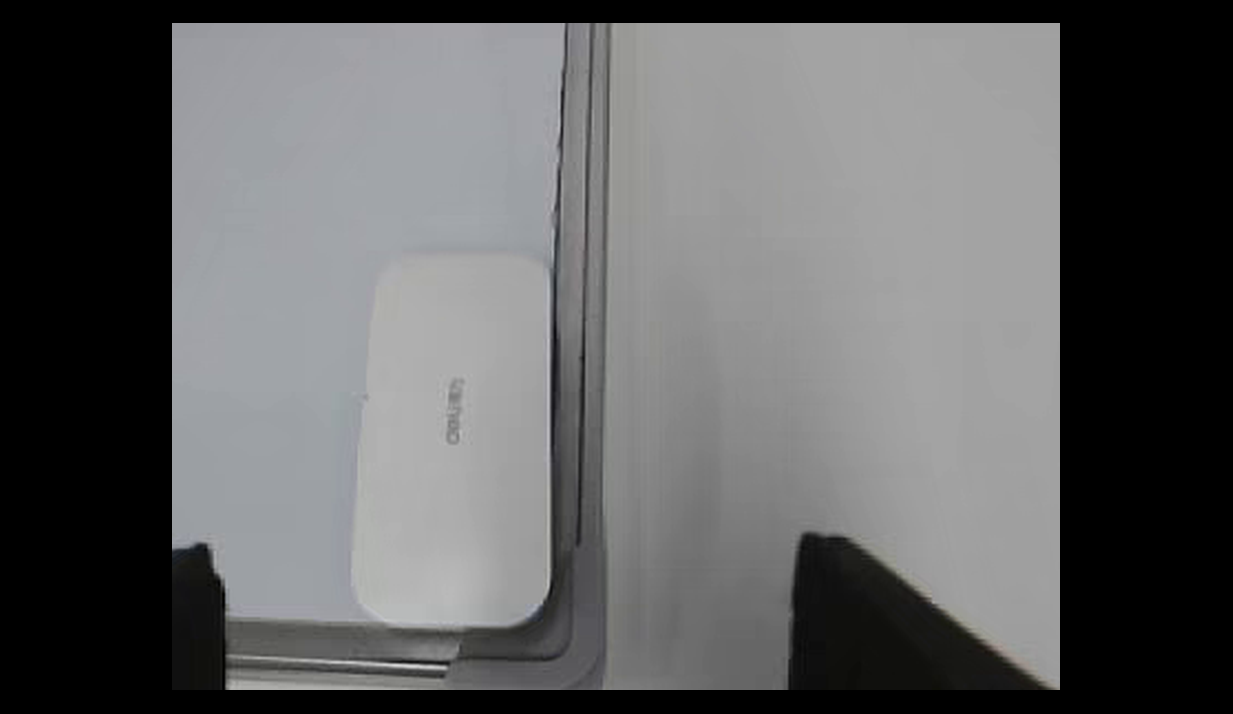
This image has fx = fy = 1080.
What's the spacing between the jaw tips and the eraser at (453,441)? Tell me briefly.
216 mm.
